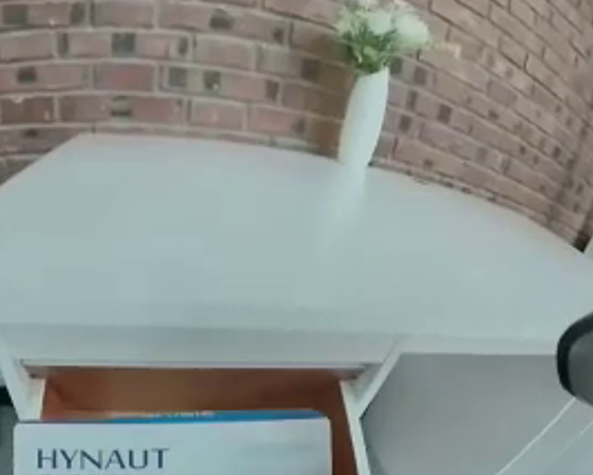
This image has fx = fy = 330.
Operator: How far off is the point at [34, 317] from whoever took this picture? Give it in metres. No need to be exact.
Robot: It's 0.11 metres away.
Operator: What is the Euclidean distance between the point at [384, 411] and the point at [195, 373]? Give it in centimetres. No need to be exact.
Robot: About 91 centimetres.
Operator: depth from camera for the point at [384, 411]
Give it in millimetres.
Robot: I'd say 983 millimetres.
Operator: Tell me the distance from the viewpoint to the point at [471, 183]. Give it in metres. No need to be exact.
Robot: Maybe 1.01 metres.
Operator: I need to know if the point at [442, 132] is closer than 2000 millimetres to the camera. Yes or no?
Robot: Yes
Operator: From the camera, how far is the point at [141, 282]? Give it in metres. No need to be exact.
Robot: 0.15 metres.
